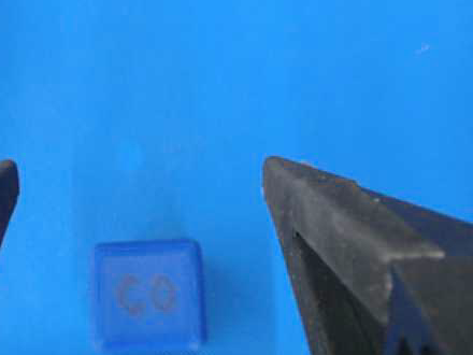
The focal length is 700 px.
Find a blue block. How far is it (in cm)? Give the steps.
Pixel: (148, 295)
Endpoints: (94, 304), (203, 299)
Size in the image = √((203 − 94)² + (304 − 299)²) = 109 px
Actual size ≈ 3.4 cm
Depth = focal length × actual size ÷ size in the image = 700 × 3.4 ÷ 109 = 21.8 cm
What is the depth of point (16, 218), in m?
0.292
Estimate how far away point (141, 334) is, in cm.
21.5
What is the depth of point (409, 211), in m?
0.114
